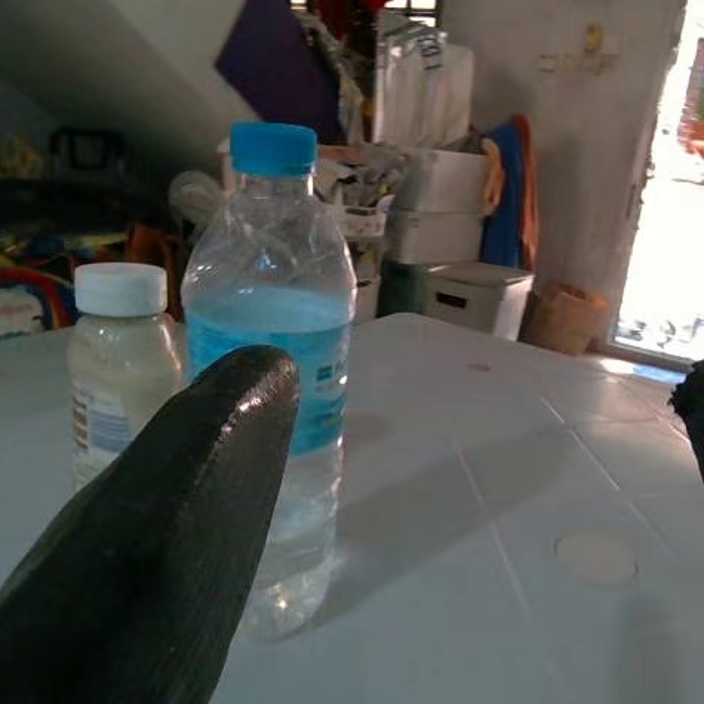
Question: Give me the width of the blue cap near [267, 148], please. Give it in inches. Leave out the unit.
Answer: 0.7

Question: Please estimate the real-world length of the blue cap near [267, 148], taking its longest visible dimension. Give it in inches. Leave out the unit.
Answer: 1.2

